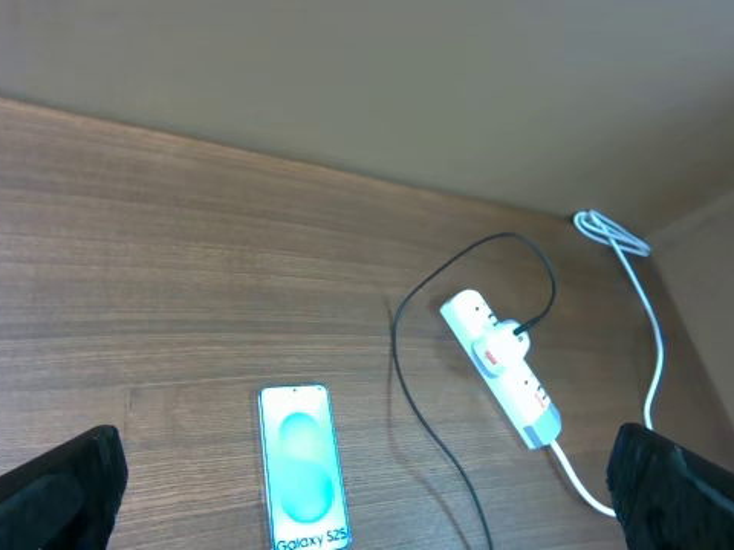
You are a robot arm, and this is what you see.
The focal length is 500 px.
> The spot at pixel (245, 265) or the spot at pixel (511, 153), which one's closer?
spot at pixel (245, 265)
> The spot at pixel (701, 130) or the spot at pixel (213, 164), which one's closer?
spot at pixel (213, 164)
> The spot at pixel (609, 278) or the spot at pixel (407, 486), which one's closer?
spot at pixel (407, 486)
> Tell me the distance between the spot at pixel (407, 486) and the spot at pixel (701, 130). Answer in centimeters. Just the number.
65.6
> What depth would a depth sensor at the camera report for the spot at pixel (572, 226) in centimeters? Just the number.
89.1
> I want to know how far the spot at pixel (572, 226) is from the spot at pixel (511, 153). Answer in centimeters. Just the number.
27.1
